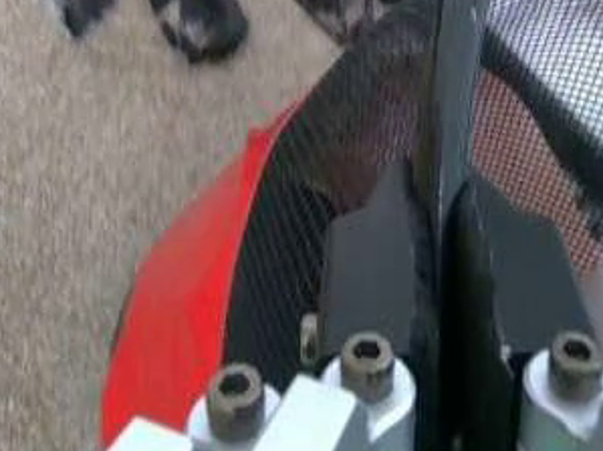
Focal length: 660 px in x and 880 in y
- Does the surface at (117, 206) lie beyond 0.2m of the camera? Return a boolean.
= true
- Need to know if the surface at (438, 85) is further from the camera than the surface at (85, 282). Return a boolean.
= false
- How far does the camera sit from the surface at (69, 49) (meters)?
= 0.390
